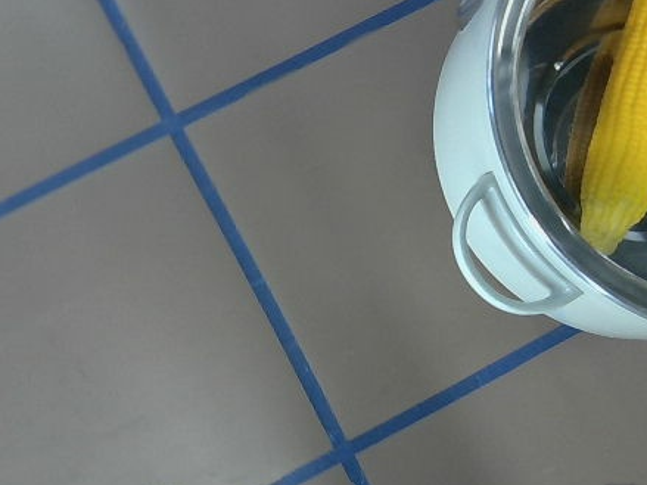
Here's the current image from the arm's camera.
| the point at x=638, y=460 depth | 0.425 metres |
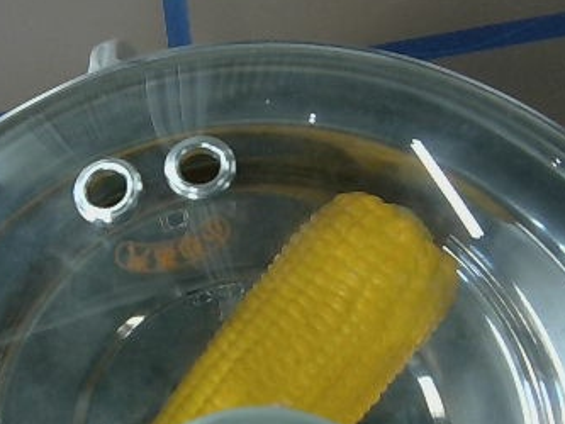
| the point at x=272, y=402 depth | 0.224 metres |
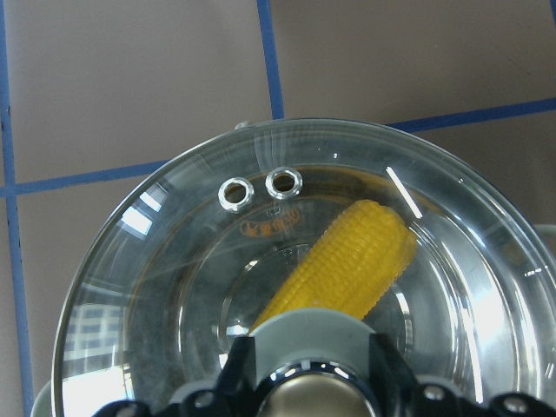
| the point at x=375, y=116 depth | 0.327 metres |
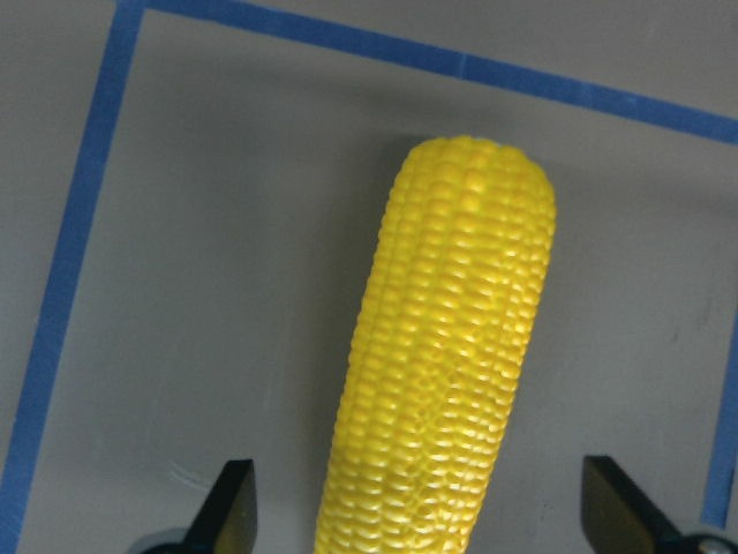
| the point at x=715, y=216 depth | 0.192 metres |
